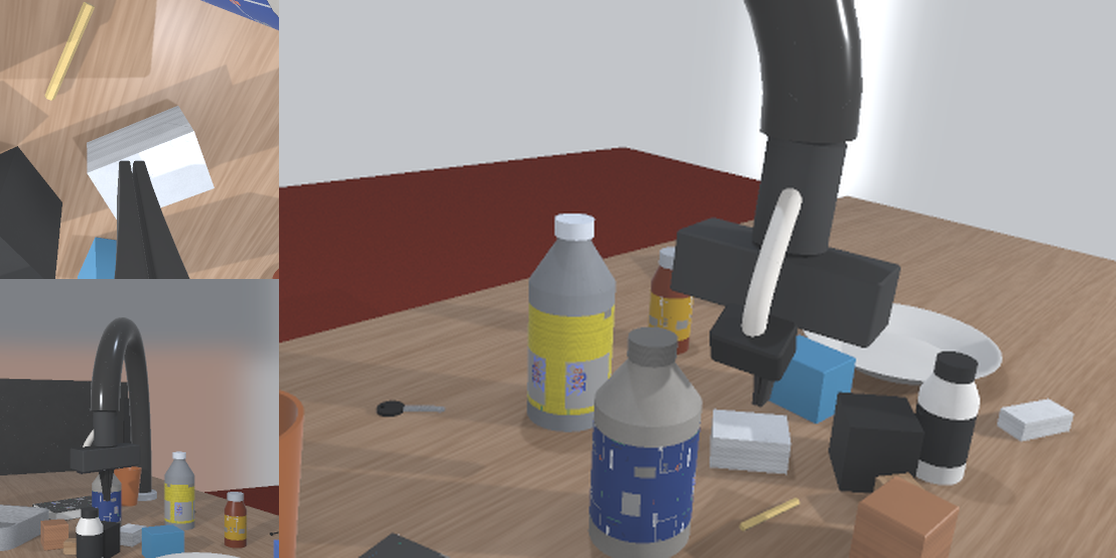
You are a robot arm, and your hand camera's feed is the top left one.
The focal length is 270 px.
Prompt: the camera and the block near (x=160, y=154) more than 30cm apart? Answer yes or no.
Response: no

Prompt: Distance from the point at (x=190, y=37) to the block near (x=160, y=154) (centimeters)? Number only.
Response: 6.2

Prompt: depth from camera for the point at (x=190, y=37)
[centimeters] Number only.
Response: 13.8

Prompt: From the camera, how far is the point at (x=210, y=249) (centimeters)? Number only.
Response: 24.8

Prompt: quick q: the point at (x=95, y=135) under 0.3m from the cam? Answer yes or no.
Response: yes

